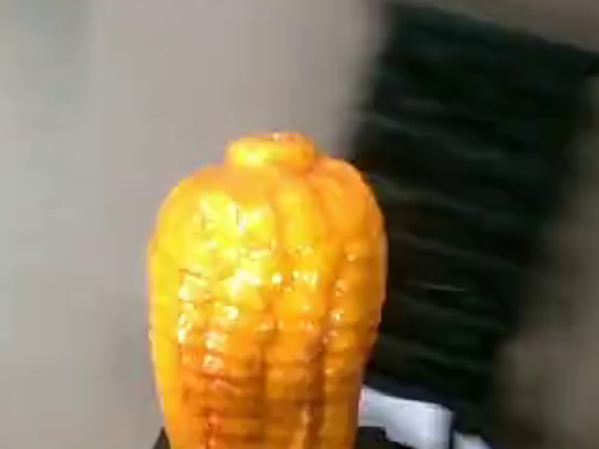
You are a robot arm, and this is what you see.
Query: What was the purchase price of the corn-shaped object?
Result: The photo cannot show that.
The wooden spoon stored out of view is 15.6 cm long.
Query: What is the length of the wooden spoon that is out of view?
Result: 15.6 cm
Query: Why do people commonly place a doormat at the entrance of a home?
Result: A doormat allows people to wipe dirt and moisture from their shoes before entering.
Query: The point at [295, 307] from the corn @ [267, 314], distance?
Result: approx. 0.2in
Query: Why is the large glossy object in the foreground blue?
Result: The large glossy object in the foreground is not blue; it is yellow-orange.
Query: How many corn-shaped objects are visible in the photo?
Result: There is one corn-shaped object visible.
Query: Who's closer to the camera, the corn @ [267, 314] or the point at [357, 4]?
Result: the corn @ [267, 314]
